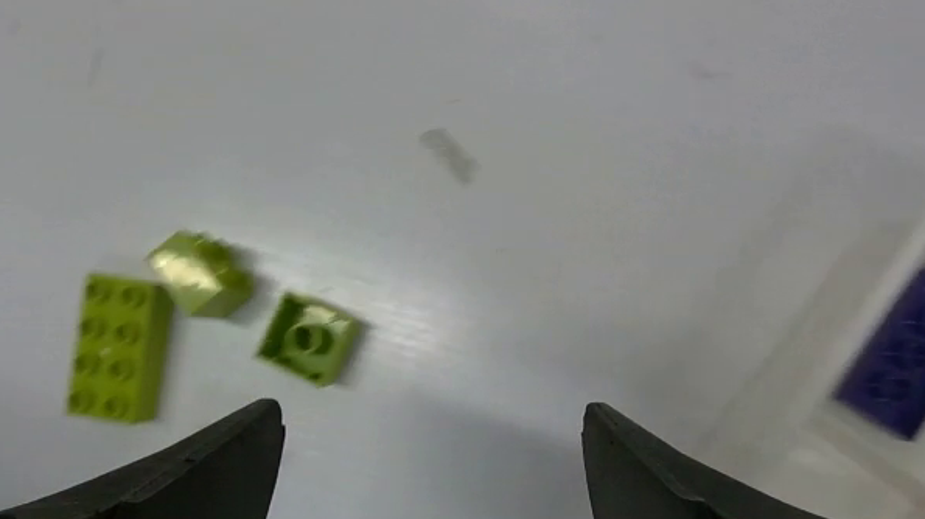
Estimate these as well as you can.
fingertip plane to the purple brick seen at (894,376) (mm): 65
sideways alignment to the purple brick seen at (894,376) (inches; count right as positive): +7.2
